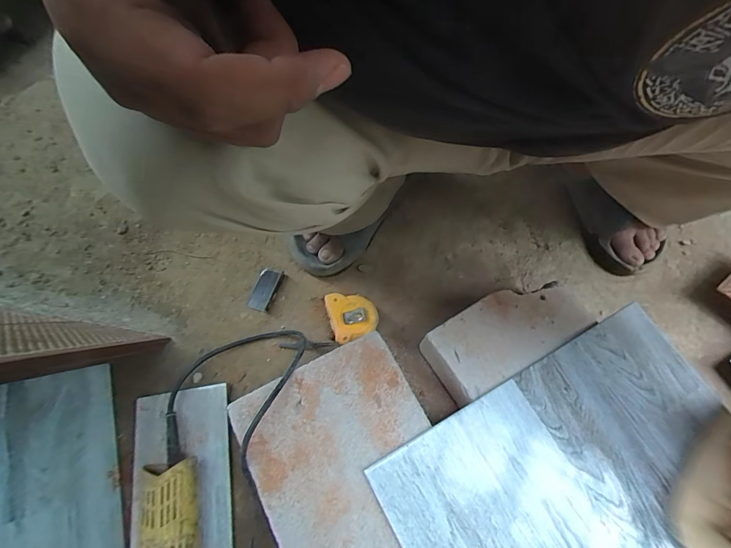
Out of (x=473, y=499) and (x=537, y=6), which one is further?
(x=473, y=499)

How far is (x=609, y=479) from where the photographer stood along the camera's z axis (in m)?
0.417

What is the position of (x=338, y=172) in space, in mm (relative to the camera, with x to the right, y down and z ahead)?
(-17, -64, 248)

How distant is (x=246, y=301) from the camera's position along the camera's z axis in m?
0.570

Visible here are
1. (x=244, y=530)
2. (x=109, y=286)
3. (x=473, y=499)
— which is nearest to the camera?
(x=473, y=499)

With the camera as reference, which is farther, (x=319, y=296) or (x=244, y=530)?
(x=319, y=296)

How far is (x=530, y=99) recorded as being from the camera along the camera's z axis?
203 mm

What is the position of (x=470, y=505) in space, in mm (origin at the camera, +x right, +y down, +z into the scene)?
(110, 242, 404)

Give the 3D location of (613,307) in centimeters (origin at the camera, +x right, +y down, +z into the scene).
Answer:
(37.1, 5.0, 57.8)

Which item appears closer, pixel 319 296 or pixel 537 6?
pixel 537 6

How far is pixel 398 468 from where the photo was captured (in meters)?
0.417

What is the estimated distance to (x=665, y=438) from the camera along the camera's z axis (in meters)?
0.431

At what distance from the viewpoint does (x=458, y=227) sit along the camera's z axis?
2.054 ft

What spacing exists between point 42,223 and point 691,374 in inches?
36.78

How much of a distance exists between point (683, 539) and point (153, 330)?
66.6cm

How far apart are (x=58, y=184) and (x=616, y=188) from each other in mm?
877

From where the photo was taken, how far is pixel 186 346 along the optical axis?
0.547 meters

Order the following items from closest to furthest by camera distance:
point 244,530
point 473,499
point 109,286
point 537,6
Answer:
point 537,6, point 473,499, point 244,530, point 109,286

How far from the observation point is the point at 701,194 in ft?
1.602

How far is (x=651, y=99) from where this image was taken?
0.197m

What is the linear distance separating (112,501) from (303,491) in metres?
0.252

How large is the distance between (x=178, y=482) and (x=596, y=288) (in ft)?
2.008

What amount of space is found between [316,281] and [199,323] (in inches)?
6.98
